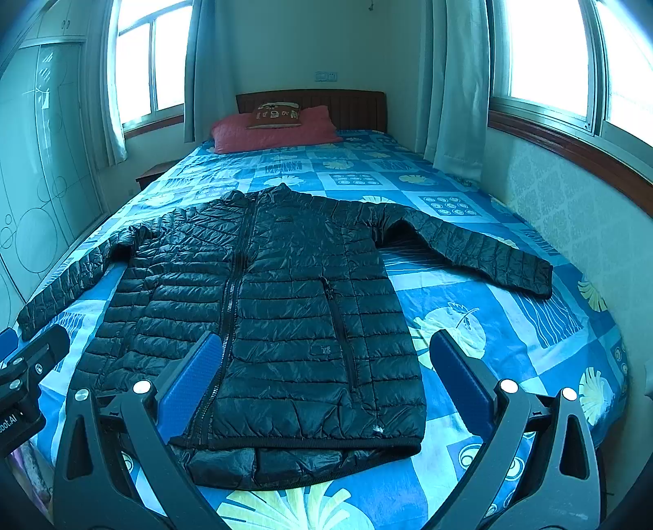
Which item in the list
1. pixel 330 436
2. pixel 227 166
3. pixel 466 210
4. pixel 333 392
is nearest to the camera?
pixel 330 436

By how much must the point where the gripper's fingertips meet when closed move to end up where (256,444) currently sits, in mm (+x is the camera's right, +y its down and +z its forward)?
(-66, 129, 53)

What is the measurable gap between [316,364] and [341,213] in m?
0.396

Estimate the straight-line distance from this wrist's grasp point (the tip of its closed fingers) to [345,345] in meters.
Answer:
0.197

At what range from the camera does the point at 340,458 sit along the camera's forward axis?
0.183 metres

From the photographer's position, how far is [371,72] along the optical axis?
1525mm

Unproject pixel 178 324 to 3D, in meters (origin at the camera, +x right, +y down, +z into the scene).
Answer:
(-0.213, 0.086, 0.307)

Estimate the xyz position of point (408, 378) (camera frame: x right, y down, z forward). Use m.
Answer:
(0.095, 0.135, 0.266)

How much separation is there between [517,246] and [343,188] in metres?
0.544

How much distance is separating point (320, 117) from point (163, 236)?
4.566ft

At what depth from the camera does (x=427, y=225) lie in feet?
1.755

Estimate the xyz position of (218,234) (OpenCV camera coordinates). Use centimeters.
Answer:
(-24.2, -6.7, 52.1)

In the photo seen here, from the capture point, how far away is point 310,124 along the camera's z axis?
1.424 meters

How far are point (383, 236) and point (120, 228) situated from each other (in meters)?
0.776

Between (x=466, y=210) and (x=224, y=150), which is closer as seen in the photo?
(x=466, y=210)

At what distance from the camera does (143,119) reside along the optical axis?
4.945ft

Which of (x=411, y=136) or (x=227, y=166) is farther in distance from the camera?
(x=411, y=136)

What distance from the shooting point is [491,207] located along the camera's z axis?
2.257ft

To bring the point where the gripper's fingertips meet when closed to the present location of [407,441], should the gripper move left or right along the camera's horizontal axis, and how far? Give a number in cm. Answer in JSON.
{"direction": "right", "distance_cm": 7.6}

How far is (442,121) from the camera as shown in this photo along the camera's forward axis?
28.88 inches

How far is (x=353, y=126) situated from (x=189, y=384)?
1.975 metres

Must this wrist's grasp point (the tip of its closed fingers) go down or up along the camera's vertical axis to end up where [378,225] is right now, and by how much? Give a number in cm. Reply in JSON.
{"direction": "up", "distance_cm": 12.3}

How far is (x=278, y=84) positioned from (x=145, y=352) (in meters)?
1.940

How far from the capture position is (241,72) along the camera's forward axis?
4.596 ft

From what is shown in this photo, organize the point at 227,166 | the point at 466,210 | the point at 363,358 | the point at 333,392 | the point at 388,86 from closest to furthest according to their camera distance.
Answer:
the point at 333,392 → the point at 363,358 → the point at 466,210 → the point at 227,166 → the point at 388,86

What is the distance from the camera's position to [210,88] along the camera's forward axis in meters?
1.353

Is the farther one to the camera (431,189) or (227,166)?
(227,166)
